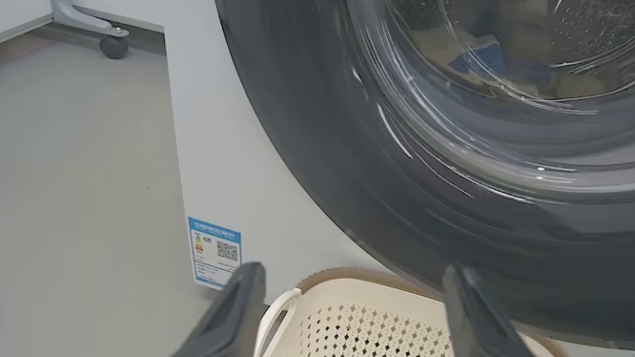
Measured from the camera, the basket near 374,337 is 0.523 m away.
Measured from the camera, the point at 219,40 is 0.395 m away.
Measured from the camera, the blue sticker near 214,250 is 0.560 m away.
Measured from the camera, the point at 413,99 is 0.385 m away.
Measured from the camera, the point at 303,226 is 0.488 m away.
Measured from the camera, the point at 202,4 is 0.384 m away.
